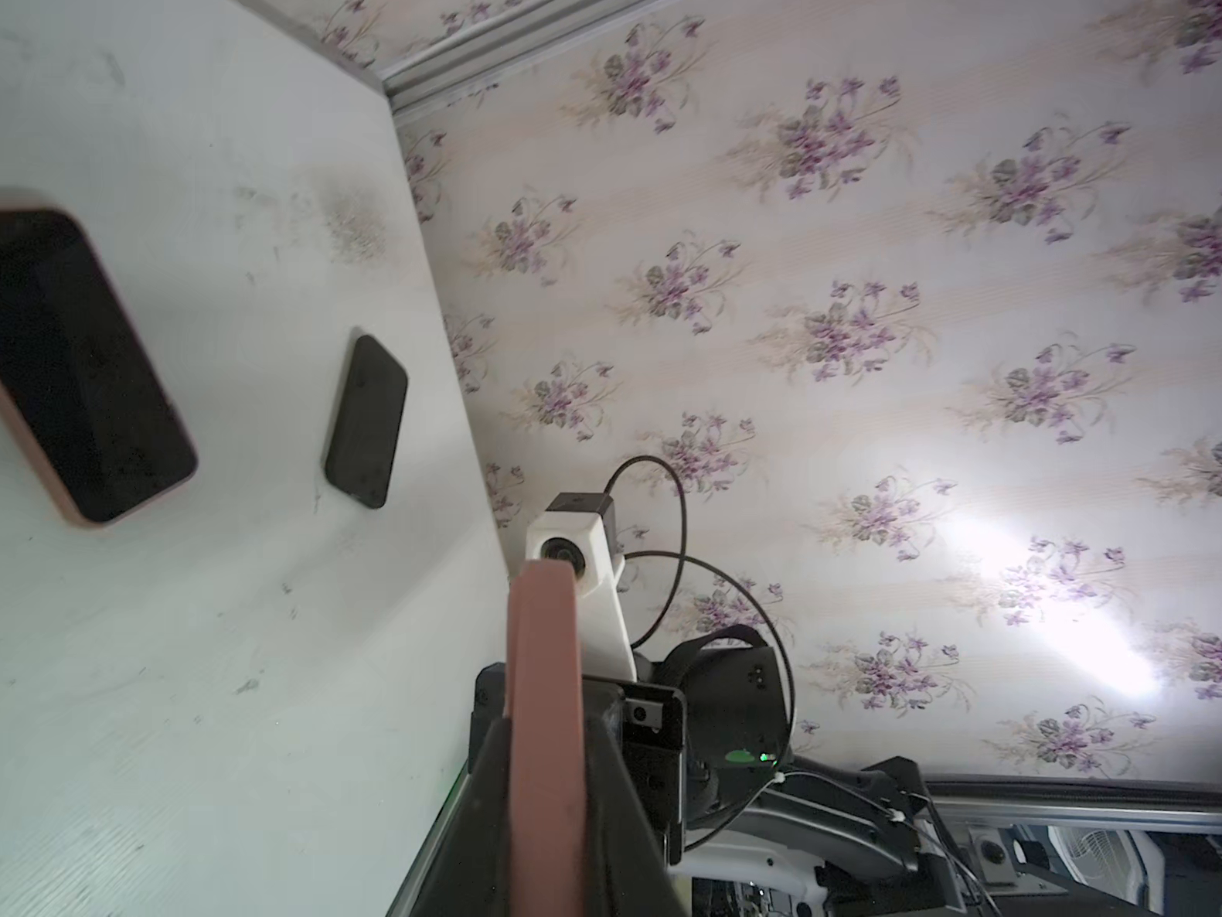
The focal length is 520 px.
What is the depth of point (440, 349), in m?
0.668
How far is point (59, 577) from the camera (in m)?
0.260
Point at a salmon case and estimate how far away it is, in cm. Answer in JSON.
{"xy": [48, 362], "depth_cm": 26.3}
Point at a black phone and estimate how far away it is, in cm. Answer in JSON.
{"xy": [365, 424], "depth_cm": 49.0}
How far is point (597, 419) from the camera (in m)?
0.763
